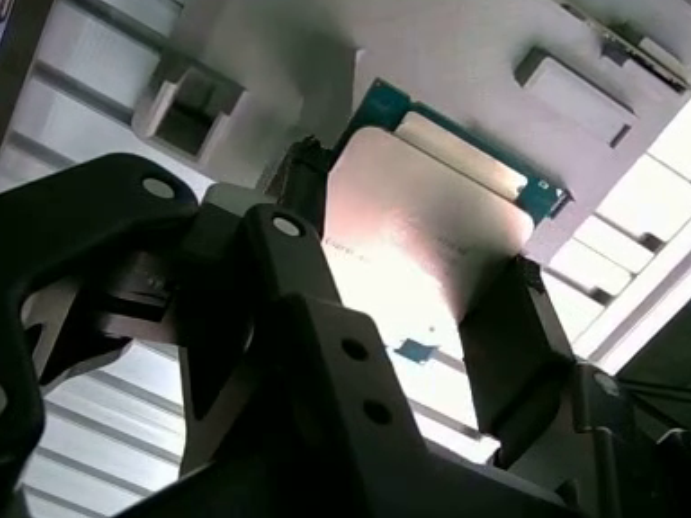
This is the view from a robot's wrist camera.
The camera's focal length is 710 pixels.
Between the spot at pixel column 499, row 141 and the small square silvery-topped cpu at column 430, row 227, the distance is 20.3 centimeters.
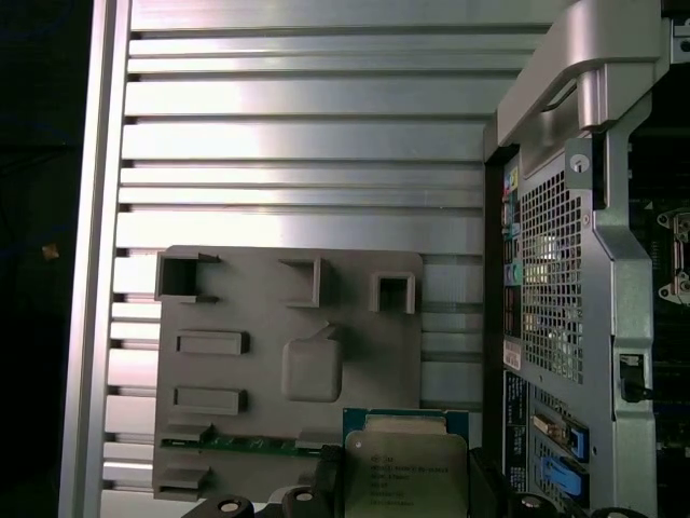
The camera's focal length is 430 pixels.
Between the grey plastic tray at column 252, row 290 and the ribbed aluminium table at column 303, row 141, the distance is 13.3 centimeters.
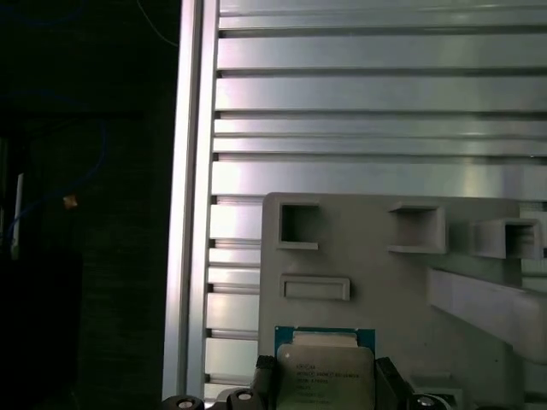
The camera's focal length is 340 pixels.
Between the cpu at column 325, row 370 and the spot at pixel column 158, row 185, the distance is 110.7 centimeters.
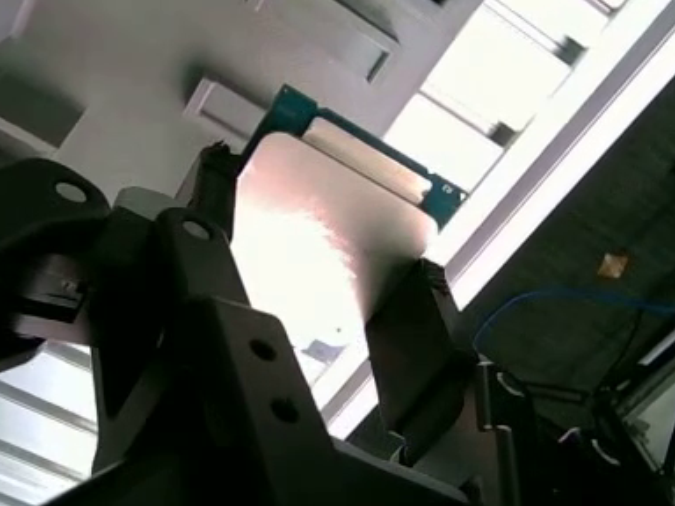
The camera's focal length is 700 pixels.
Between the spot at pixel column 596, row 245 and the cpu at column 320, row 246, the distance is 120.5 centimeters.
